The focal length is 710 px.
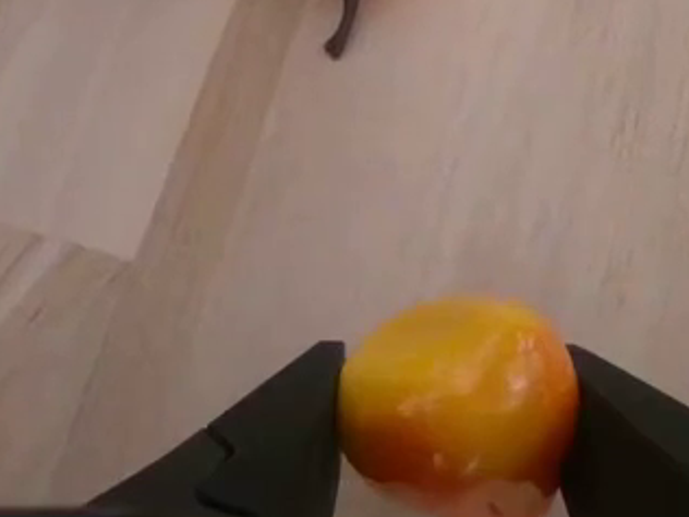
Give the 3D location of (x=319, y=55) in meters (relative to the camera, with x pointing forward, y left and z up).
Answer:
(0.140, 0.005, 0.040)

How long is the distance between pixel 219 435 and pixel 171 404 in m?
0.057

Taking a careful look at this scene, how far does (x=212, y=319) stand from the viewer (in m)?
0.130

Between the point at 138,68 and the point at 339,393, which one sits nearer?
the point at 339,393

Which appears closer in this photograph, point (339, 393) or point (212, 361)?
point (339, 393)

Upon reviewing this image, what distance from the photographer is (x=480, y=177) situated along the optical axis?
0.431ft

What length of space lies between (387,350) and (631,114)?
0.251 ft

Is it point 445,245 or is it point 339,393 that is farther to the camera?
point 445,245

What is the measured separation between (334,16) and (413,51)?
0.018 m

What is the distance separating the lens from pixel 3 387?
0.130 meters

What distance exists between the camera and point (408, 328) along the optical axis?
90mm

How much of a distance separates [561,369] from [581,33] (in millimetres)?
78

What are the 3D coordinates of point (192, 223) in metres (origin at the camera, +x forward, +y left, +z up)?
(0.134, 0.028, 0.007)

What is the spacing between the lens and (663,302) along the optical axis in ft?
0.403

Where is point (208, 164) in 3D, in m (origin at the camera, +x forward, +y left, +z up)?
(0.137, 0.026, 0.018)

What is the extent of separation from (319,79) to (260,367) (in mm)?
57

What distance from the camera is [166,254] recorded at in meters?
0.133

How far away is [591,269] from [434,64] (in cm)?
5.0

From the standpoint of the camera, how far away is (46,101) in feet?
0.469

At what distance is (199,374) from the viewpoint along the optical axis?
0.128m

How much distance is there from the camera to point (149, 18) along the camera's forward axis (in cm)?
14.5
